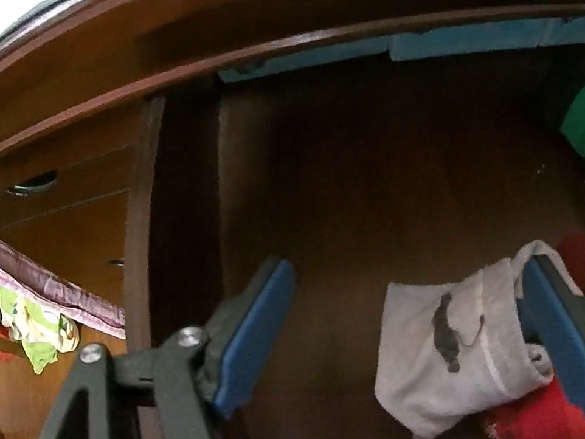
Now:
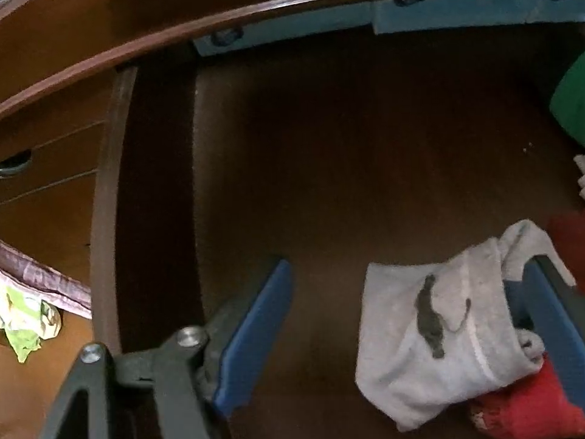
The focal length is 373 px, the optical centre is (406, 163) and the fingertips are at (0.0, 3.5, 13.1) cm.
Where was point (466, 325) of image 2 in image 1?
[479, 340]
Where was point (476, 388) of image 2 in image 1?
[489, 400]
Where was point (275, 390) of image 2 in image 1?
[297, 405]
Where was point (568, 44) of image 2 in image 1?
[578, 66]
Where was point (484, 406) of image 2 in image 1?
[497, 418]
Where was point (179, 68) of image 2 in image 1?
[204, 94]
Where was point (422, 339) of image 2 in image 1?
[438, 354]
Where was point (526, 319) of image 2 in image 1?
[535, 335]
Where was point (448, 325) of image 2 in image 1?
[463, 340]
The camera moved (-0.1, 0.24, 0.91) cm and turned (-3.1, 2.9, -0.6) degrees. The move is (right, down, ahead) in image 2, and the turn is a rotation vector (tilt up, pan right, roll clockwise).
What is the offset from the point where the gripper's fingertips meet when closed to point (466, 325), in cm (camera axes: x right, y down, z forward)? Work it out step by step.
Match in image 1: (479, 340)
Lens distortion: too large to triangulate
Estimated depth ≈ 12.3 cm
Right of the camera ≈ 2.1 cm
Down from the camera ≈ 5.8 cm
From the fingertips = (right, down, depth) − fingertips = (2.1, 5.8, 12.3) − (0.0, 3.5, 13.1) = (2.1, 2.3, -0.8) cm
Between the fingers? no
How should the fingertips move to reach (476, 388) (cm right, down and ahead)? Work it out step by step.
Match in image 1: (489, 400)
Lens distortion: too large to triangulate
Estimated depth ≈ 12.0 cm
Right of the camera ≈ 2.6 cm
Down from the camera ≈ 8.5 cm
From the fingertips = (right, down, depth) − fingertips = (2.6, 8.5, 12.0) − (0.0, 3.5, 13.1) = (2.6, 5.0, -1.1) cm
Between the fingers? no
